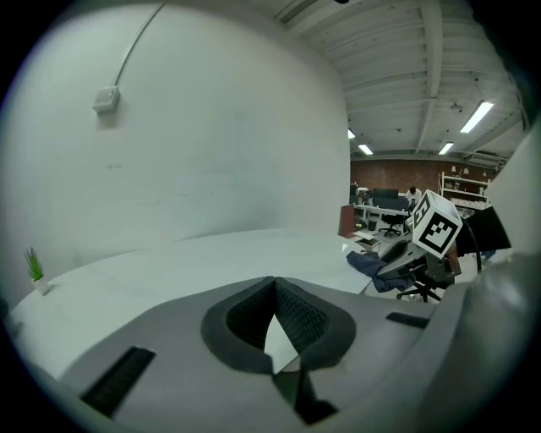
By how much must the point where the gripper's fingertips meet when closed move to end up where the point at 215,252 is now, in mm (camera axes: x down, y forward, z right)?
(65, 265, -187)

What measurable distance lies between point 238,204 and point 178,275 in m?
0.390

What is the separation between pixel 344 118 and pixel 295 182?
119.4cm

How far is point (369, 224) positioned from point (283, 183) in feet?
11.503

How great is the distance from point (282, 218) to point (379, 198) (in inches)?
116.46

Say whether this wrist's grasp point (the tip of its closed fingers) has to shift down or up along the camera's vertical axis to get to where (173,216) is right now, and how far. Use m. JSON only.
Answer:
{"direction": "up", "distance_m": 0.046}

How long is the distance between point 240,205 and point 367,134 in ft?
13.742

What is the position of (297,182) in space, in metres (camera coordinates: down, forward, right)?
(-0.214, 0.804, 0.170)

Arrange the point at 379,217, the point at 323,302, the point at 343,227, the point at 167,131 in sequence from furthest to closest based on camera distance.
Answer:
the point at 379,217 > the point at 343,227 > the point at 167,131 > the point at 323,302

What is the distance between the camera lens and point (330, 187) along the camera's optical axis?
107.3 centimetres

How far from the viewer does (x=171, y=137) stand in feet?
1.186

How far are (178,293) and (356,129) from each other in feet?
13.612

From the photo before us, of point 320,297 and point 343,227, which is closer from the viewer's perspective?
point 320,297

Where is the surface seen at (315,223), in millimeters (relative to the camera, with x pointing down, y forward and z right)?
(70, 1002, 357)

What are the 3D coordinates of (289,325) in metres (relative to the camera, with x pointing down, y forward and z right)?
(0.082, 0.077, 0.013)

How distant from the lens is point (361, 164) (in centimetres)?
418.7

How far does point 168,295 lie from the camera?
0.191 m

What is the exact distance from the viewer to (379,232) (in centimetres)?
284.1

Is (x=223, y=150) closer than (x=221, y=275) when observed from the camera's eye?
No

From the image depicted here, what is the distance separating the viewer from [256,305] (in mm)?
79

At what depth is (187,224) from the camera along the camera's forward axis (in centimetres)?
45.6

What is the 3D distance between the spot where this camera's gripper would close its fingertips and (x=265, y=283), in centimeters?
2.1

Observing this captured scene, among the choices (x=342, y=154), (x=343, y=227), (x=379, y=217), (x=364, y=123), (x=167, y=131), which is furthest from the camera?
(x=379, y=217)

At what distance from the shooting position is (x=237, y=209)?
1.920 ft

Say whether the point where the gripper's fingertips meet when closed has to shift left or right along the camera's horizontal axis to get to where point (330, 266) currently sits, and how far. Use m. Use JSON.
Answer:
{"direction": "right", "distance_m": 0.143}

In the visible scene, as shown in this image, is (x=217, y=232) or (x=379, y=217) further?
(x=379, y=217)

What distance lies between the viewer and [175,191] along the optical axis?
0.413 metres
